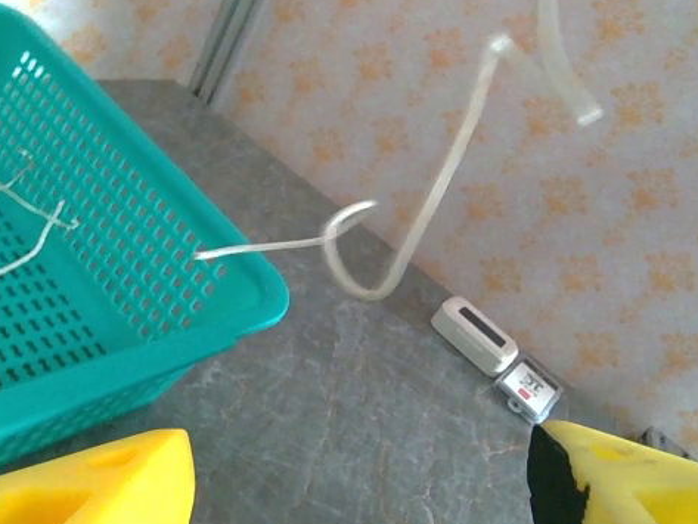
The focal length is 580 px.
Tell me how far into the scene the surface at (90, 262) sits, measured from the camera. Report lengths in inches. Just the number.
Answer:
15.4
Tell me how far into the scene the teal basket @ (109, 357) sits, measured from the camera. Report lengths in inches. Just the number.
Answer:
9.2
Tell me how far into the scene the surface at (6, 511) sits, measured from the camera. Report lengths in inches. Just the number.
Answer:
2.8
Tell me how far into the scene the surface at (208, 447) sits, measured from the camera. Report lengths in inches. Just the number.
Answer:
13.9
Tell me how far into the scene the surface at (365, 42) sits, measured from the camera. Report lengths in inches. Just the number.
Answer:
28.2
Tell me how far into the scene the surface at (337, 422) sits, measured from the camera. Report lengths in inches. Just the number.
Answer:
16.8
